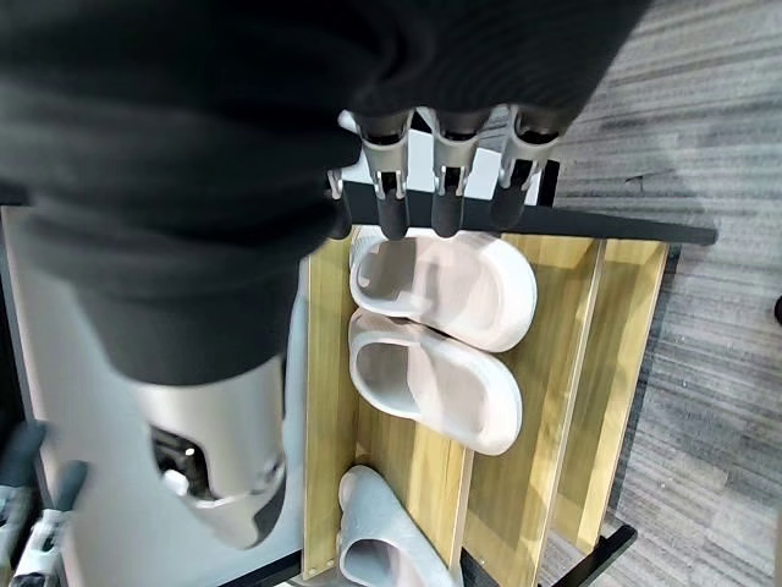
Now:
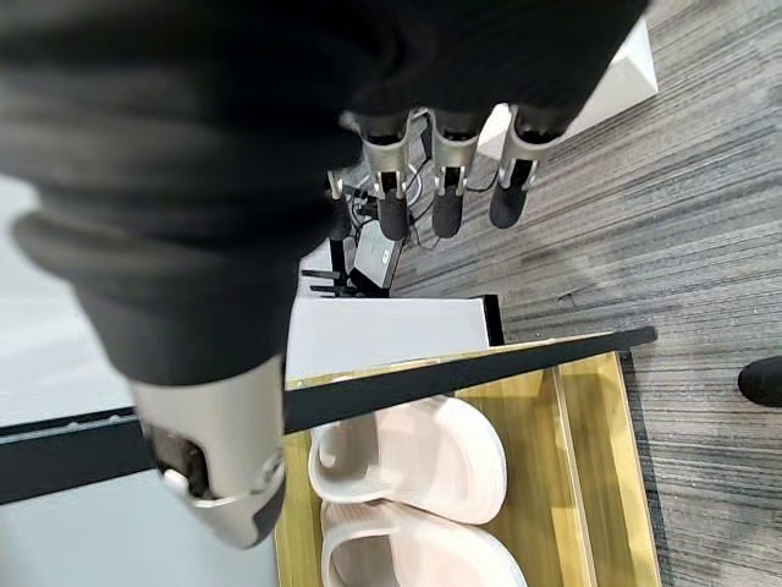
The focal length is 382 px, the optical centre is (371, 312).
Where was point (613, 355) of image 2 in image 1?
[663, 250]
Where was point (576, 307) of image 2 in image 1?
[642, 193]
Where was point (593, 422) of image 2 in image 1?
[614, 309]
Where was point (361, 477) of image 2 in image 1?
[391, 299]
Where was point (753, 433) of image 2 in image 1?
[765, 353]
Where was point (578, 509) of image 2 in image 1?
[574, 373]
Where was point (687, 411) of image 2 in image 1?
[710, 319]
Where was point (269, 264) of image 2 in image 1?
on the gripper
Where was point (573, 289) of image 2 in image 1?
[647, 171]
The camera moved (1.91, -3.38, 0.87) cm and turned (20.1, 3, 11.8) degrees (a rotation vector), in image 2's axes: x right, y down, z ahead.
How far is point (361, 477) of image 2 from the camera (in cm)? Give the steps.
In image 1: (391, 299)
Lens distortion: small
Corrected for the turn = (391, 299) rotated by (-20.1, -3, -11.8) degrees = (383, 434)
Parallax in y = 434 − 477 = -43 px
Pixels from centre = 434 − 312 = 122 px
Depth = (focal length × move down − pixels from centre × move ahead) ÷ parallax = (382 × (-3.38) − 122 × 0.87) ÷ (-43) = (-1291.16 − 106.14) ÷ (-43) = -1397.3 ÷ (-43) = 32.5 cm
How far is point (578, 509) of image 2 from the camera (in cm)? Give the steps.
In image 1: (574, 373)
Lens distortion: small
Corrected for the turn = (574, 373) rotated by (-20.1, -3, -11.8) degrees = (592, 473)
Parallax in y = 473 − 509 = -36 px
Pixels from centre = 473 − 312 = 161 px
Depth = (focal length × move down − pixels from centre × move ahead) ÷ parallax = (382 × (-3.38) − 161 × 0.87) ÷ (-36) = (-1291.16 − 140.07) ÷ (-36) = -1431.23 ÷ (-36) = 39.8 cm
